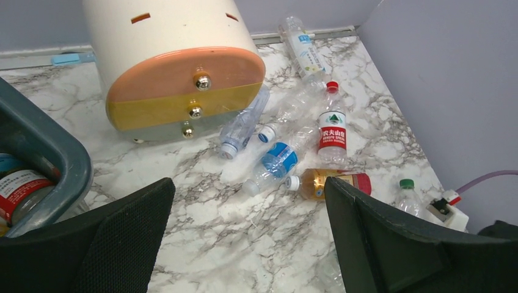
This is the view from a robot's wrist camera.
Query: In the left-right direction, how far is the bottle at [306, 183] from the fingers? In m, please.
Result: right 0.10m
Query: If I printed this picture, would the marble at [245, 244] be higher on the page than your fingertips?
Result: no
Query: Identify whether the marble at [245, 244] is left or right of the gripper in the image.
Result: left
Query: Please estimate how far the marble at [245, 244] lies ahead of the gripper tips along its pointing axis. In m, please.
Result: 0.10m
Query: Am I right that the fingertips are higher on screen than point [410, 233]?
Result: yes
